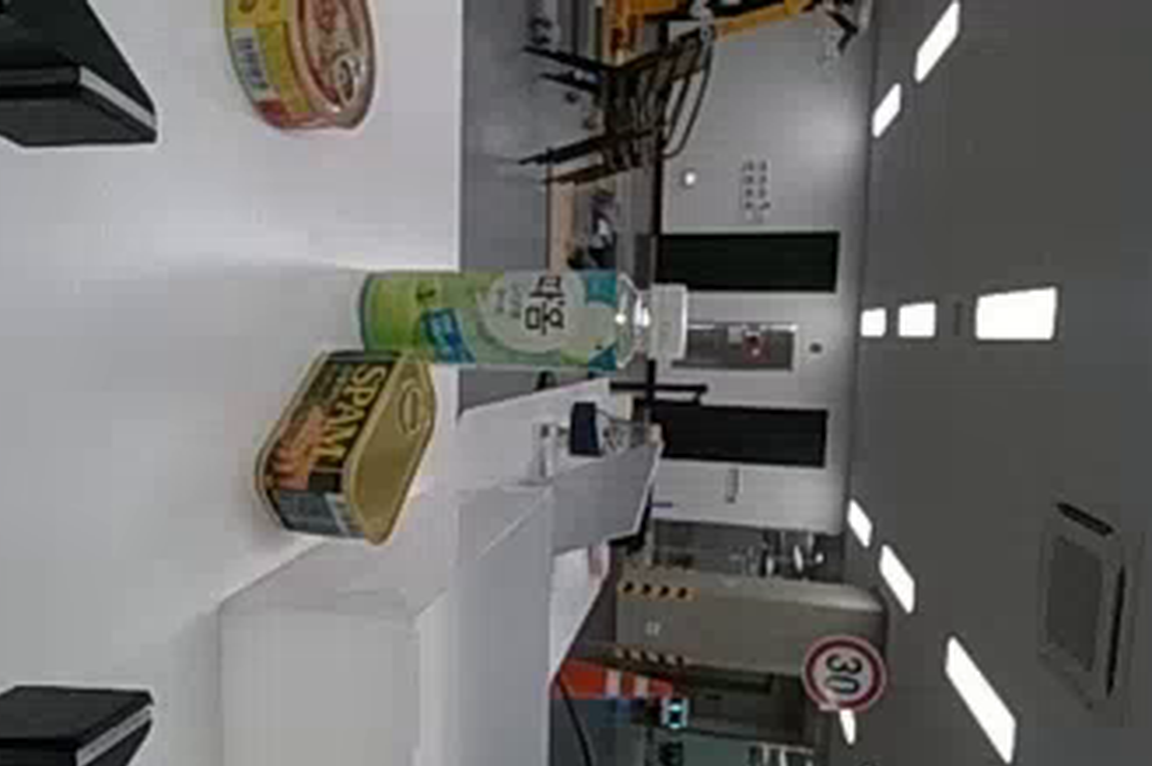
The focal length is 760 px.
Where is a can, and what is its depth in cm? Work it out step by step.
Pixel: (351, 438)
Edges: (311, 533), (382, 355)
Size in pixels = √((382 - 311)² + (533 - 355)²) = 192 px
Physical size ≈ 9.3 cm
Depth = focal length · physical size / size in pixels = 760 · 9.3 / 192 = 36.8 cm
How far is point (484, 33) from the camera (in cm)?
317.9
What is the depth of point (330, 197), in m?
0.396
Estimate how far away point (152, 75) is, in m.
0.266
